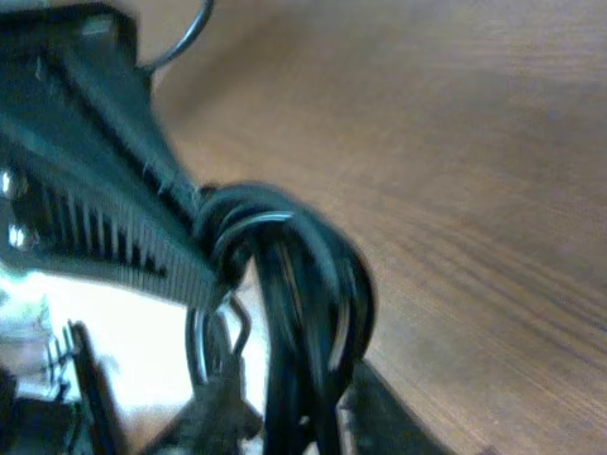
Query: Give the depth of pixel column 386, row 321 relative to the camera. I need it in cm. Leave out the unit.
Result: 29.3
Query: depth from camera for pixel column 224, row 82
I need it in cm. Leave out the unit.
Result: 67.1
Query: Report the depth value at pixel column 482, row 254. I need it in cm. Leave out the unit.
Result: 26.9
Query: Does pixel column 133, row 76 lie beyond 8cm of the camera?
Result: yes
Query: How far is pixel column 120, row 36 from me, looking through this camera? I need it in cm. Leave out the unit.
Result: 14.3
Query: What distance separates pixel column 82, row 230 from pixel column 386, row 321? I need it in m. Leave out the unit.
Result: 0.222
